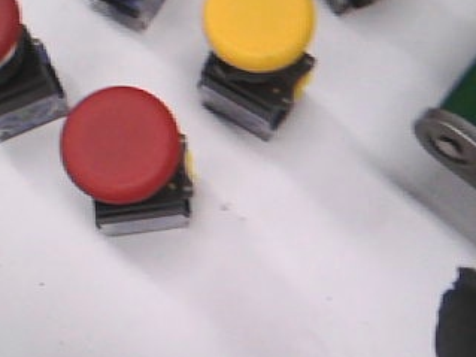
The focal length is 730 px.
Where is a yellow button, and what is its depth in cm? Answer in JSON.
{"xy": [258, 9], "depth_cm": 24.1}
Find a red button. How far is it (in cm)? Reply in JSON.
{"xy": [118, 136], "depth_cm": 22.8}
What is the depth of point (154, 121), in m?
0.23
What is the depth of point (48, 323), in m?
0.28
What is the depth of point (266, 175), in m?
0.30
